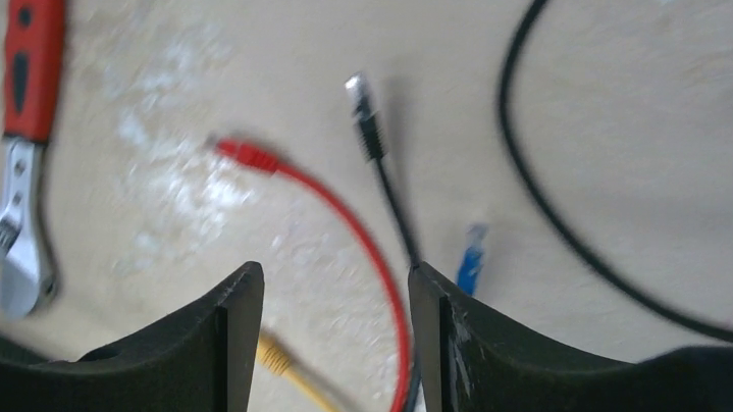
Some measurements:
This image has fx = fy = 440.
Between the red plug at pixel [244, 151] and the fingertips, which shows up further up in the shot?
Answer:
the red plug at pixel [244, 151]
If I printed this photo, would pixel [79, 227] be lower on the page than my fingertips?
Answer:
no
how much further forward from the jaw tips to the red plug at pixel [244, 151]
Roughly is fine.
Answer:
12 cm
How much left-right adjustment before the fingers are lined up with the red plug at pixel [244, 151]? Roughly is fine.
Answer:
5 cm left
